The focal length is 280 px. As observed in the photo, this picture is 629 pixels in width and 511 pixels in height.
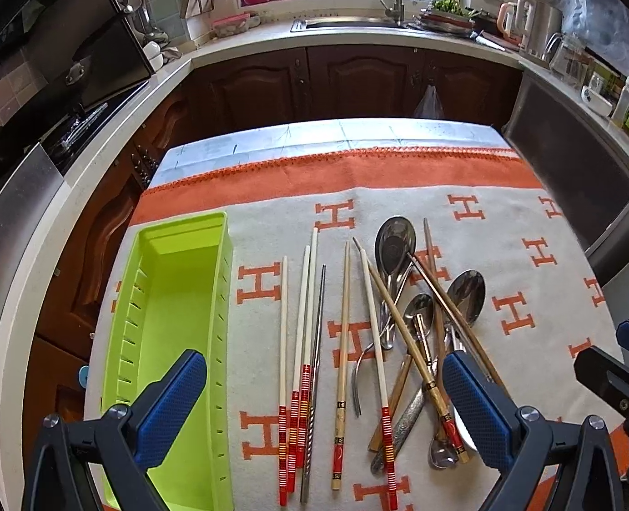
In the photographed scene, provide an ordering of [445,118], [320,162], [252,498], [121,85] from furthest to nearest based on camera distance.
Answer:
[445,118] > [121,85] > [320,162] > [252,498]

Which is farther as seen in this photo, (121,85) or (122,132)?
(121,85)

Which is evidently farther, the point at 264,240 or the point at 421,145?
the point at 421,145

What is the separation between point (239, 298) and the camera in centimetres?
27.6

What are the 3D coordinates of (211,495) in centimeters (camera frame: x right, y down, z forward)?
(-9.2, 20.4, 16.2)

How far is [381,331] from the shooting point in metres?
0.24

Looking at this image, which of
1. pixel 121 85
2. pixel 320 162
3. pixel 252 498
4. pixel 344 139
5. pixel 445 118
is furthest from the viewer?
pixel 445 118

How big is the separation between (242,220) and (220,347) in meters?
0.17

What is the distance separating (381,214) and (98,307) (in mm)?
460

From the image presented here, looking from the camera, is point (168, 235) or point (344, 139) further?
point (344, 139)

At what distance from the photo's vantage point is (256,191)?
0.36 meters

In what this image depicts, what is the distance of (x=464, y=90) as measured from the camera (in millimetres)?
739

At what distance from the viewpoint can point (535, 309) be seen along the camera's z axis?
0.773 ft

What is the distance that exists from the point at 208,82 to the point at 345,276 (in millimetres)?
811

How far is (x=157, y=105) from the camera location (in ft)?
1.66

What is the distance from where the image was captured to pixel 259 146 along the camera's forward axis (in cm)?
44.0

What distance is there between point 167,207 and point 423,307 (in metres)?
0.36

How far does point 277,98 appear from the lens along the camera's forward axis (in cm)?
79.1

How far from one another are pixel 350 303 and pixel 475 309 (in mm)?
122

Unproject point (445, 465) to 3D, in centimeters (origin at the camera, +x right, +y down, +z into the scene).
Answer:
(10.7, 17.1, 16.3)

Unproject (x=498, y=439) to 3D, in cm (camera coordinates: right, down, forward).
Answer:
(5.5, 5.4, 5.6)

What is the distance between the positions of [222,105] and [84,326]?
770 millimetres

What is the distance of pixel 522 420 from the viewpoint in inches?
2.20
